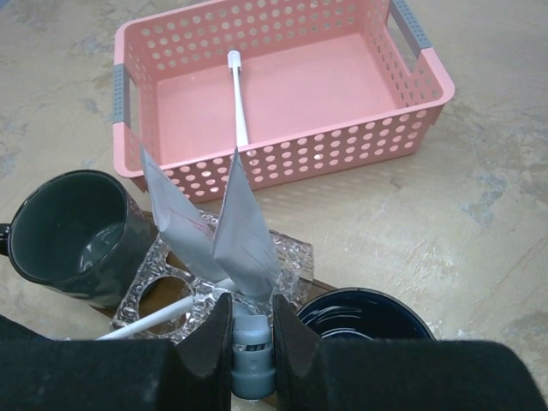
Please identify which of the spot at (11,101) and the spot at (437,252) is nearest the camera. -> The spot at (437,252).
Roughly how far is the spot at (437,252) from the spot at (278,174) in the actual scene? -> Approximately 16.1cm.
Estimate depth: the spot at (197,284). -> Approximately 23.2cm.
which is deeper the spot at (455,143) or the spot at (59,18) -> The spot at (59,18).
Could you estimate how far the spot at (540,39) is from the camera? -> Approximately 43.7cm.
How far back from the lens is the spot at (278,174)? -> Approximately 36.1cm.
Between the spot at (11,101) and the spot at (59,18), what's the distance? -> Approximately 17.0cm.
